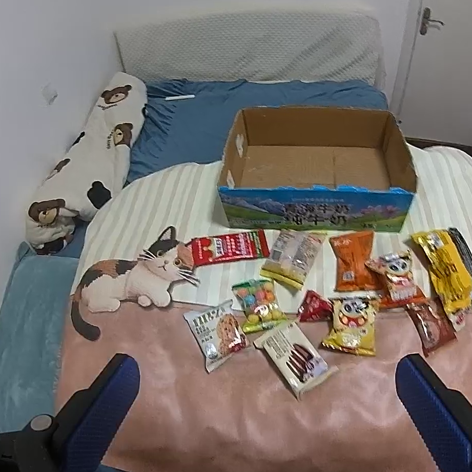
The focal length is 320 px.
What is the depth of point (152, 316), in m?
0.531
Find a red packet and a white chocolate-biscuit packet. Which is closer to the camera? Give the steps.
Red packet: pixel (230, 247), depth: about 59.5 cm
White chocolate-biscuit packet: pixel (296, 364), depth: about 49.3 cm
Compare the depths: 49.3 < 59.5
Closer to the camera: white chocolate-biscuit packet
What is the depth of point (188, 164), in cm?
68.3
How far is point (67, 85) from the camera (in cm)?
101.0
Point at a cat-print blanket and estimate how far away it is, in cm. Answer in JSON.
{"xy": [263, 428], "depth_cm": 46.0}
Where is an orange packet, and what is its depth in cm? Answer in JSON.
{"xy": [352, 260], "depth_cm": 57.2}
